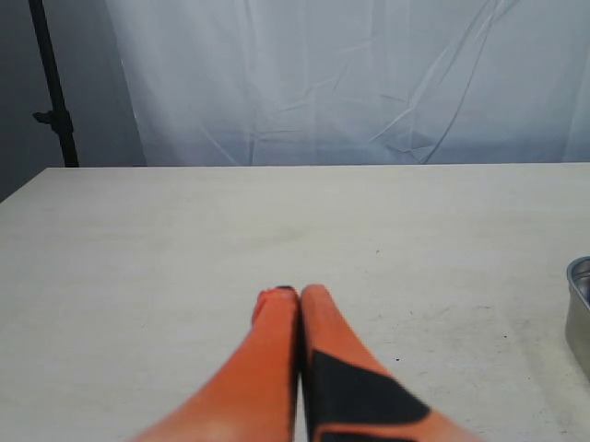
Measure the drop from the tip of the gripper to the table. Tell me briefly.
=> I'd estimate 7.8 in.
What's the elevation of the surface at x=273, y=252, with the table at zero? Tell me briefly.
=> It's 0.0 in up.
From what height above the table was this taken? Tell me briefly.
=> It's 11.1 in up.
